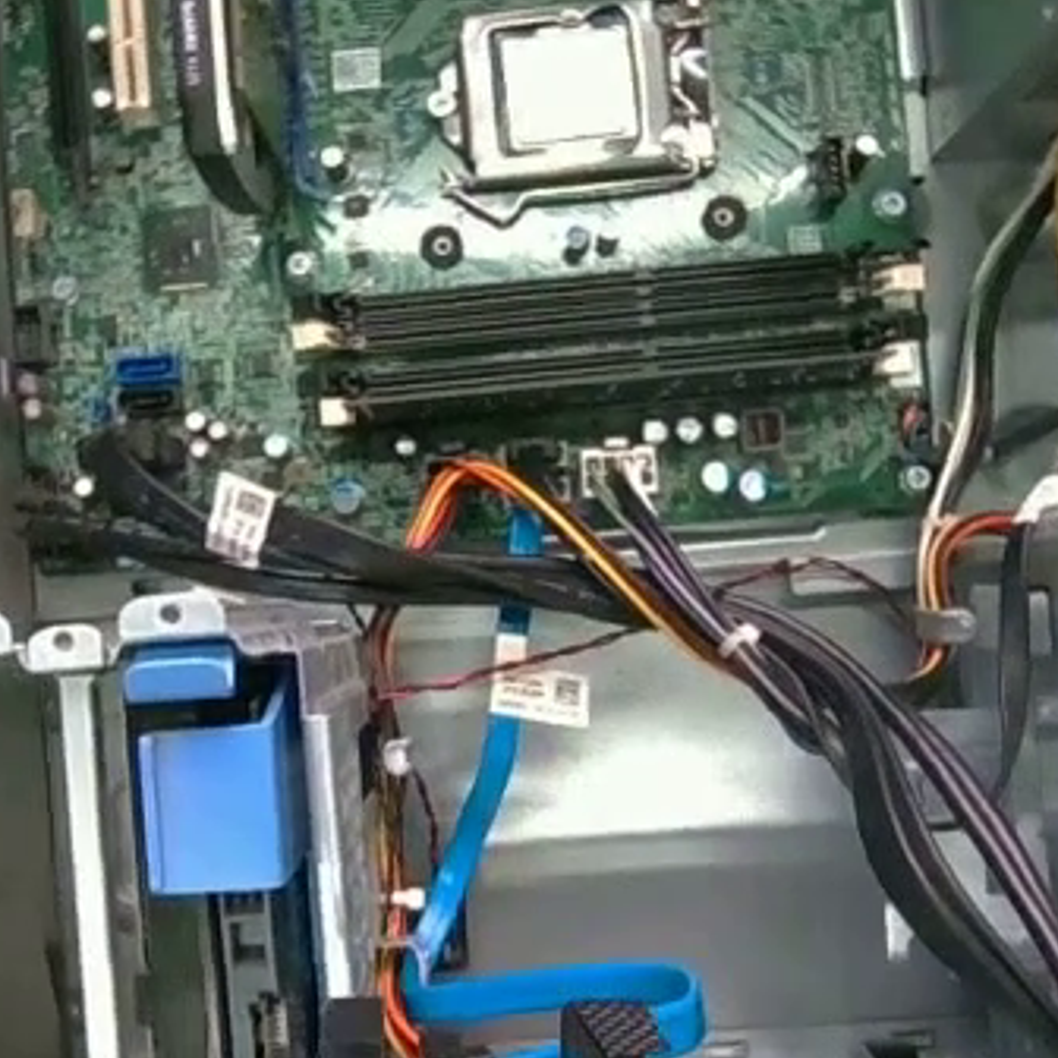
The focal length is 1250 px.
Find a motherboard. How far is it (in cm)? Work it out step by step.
Pixel: (445, 127)
Endpoints: (10, 171), (904, 155)
Span in pixels = √((904 − 10)² + (171 − 155)²) = 894 px
Actual span ≈ 24.4 cm
Distance = focal length × actual span ÷ span in pixels = 1250 × 24.4 ÷ 894 = 34.1 cm
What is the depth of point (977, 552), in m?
0.295
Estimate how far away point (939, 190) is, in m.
0.337
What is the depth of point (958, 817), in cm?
24.4
